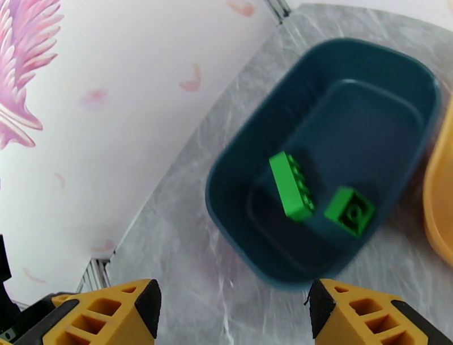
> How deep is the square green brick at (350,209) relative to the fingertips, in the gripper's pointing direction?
around 9.4 cm
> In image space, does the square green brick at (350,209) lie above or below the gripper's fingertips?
above
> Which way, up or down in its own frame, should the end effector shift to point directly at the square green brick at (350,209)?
down
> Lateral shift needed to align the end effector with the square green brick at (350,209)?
right: 10.0 cm
